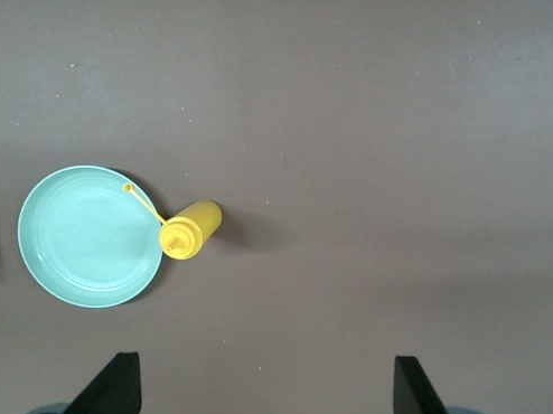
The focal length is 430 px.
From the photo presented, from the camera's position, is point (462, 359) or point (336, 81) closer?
point (336, 81)

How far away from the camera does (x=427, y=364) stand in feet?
2.070

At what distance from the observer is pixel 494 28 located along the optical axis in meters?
0.560

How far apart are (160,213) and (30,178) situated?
0.186m

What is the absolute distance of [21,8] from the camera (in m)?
0.585

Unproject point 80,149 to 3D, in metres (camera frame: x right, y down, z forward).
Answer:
(-0.269, -0.079, 0.608)

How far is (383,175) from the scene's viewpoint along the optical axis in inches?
23.36

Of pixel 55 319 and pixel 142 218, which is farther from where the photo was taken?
pixel 55 319

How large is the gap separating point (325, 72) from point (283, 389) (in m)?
0.464

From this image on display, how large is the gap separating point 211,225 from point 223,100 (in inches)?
6.89

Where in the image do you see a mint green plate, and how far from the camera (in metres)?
[90,235], 0.616 metres

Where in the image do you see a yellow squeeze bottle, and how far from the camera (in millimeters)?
[190,231], 463 millimeters

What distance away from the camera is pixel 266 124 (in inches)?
23.23

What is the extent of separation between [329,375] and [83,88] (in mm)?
535

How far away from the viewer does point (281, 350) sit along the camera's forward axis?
2.093 feet

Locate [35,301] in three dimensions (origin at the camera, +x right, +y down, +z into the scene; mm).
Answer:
(-350, 138, 644)

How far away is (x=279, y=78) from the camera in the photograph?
1.906ft

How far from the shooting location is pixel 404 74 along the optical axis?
57.4 centimetres
